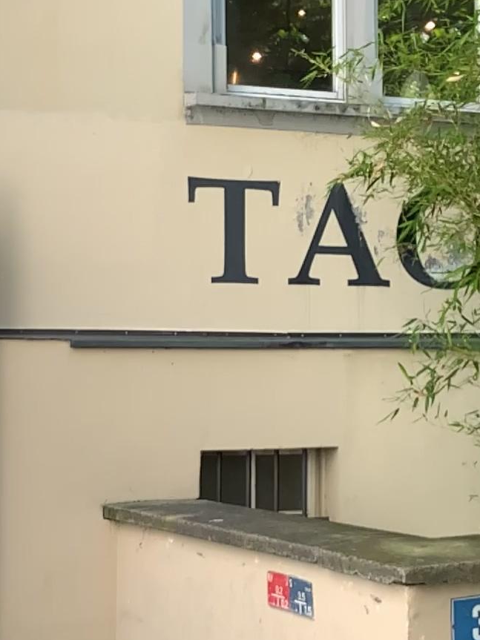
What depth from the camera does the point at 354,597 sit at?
354 cm

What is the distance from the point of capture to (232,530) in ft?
14.3

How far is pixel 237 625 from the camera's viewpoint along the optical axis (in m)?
4.20

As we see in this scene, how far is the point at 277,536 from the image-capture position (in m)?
4.10
